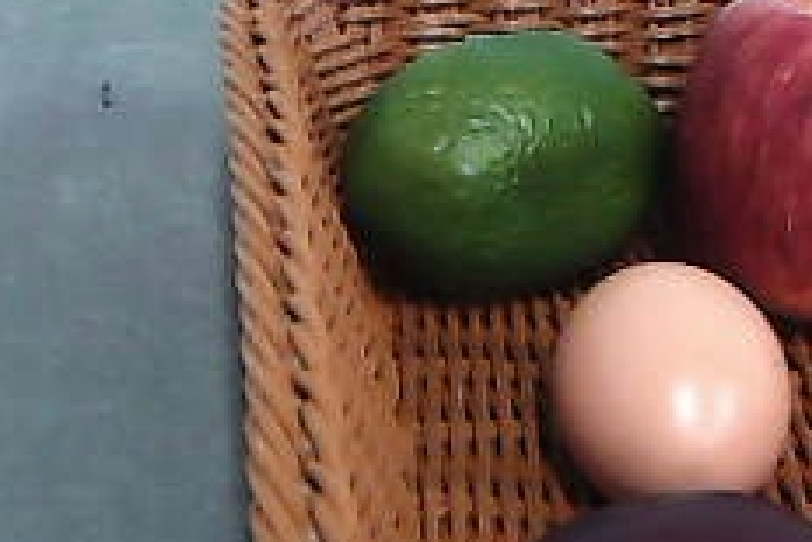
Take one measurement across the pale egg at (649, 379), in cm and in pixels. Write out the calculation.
Physical size ≈ 4.4 cm
Edge pixels: (547, 385), (788, 373)
Size in the image = √((788 - 547)² + (385 - 373)²) = 241 px
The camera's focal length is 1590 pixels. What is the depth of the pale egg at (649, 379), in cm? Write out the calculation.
Distance = focal length × physical size / size in the image = 1590 × 4.4 / 241 = 29.0 cm
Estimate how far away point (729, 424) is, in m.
0.280
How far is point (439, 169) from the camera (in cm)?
33.6
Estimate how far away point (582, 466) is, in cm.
29.5
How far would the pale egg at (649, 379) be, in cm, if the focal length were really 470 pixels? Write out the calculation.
Distance = focal length × physical size / size in the image = 470 × 4.4 / 241 = 8.6 cm
